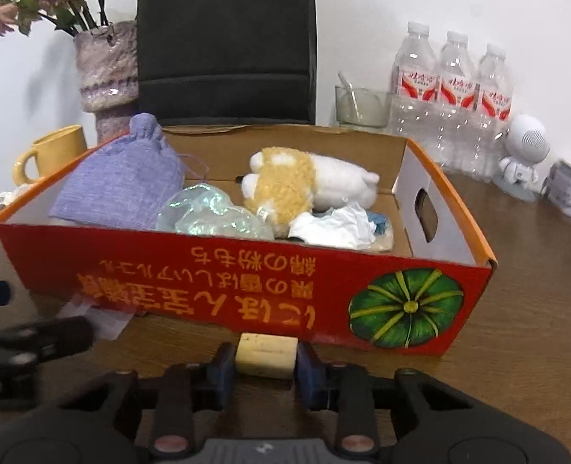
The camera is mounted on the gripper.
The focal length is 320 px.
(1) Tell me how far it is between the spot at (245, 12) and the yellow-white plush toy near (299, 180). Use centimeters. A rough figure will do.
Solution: 26 cm
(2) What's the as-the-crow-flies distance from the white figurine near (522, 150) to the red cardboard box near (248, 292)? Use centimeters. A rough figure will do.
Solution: 48 cm
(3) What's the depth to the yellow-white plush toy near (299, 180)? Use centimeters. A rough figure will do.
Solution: 26 cm
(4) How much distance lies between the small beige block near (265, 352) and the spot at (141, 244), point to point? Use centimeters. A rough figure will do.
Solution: 8 cm
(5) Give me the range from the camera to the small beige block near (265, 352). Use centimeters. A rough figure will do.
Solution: 15 cm
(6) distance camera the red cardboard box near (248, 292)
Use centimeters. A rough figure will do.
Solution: 16 cm
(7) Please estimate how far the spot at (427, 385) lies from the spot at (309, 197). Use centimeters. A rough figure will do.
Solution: 19 cm
